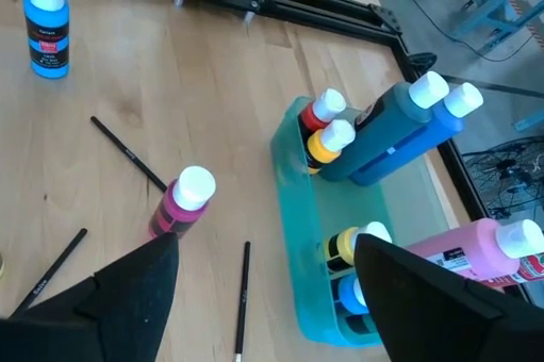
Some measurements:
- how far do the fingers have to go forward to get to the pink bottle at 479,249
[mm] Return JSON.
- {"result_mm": 154}
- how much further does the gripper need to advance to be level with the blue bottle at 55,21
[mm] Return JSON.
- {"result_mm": 222}
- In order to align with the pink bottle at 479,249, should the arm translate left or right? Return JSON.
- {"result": "right"}
